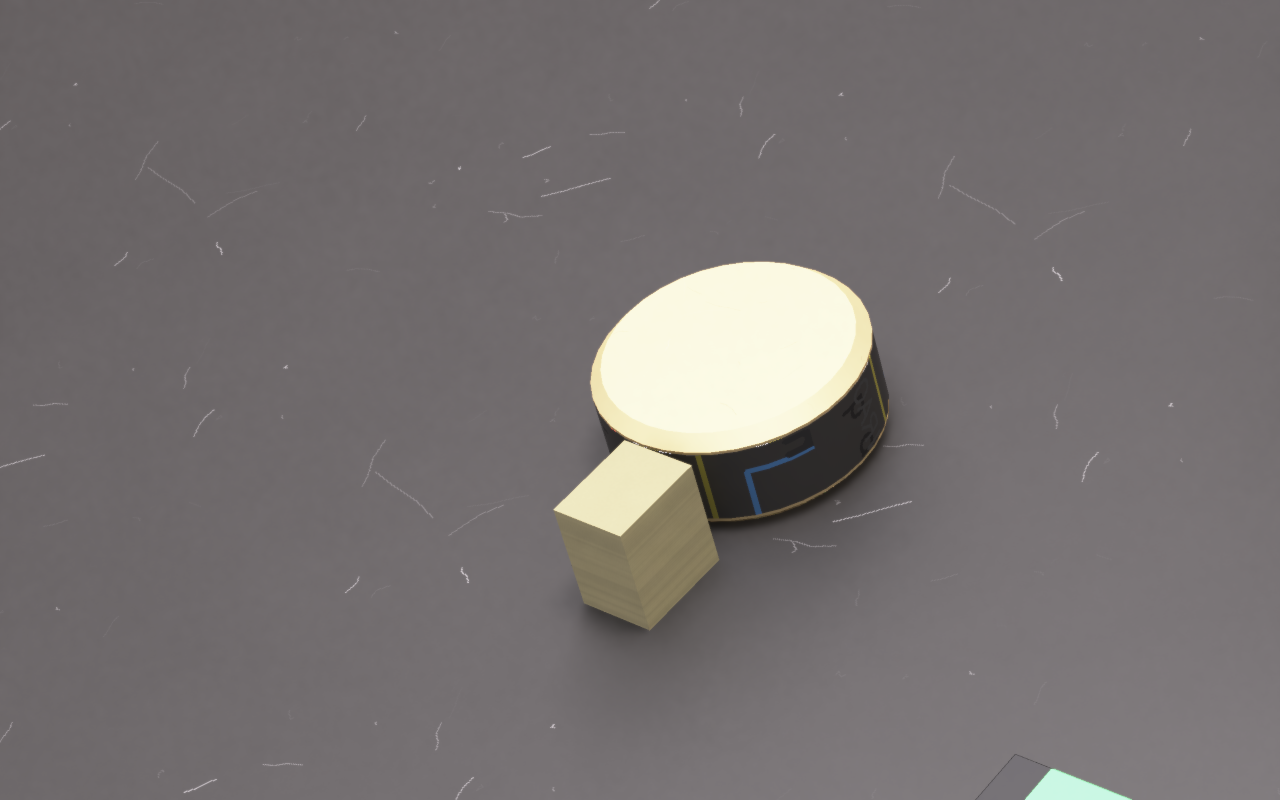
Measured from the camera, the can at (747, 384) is 118 cm away.
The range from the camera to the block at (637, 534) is 114 cm.
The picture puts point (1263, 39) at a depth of 131 cm.
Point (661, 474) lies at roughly 115 cm from the camera.
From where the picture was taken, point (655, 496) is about 115 cm away.
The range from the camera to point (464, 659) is 117 cm.
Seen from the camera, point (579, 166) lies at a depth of 134 cm.
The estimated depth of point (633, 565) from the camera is 115 cm.
